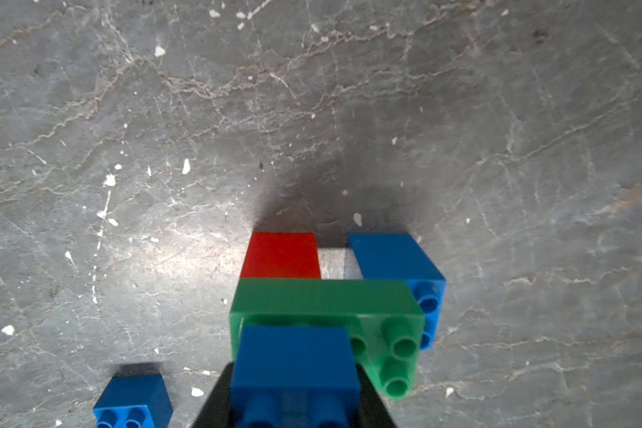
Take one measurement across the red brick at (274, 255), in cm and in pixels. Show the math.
Physical span ≈ 3.2 cm
Endpoints: (245, 255), (317, 255)
Span in pixels = 317 - 245 = 72 px
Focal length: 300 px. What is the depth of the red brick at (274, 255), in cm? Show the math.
Distance = focal length * physical span / span in pixels = 300 * 3.2 / 72 = 13.3 cm
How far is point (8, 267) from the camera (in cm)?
15.6
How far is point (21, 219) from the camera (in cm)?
14.7
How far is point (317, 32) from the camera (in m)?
0.119
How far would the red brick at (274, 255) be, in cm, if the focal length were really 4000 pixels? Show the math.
Distance = focal length * physical span / span in pixels = 4000 * 3.2 / 72 = 177.8 cm
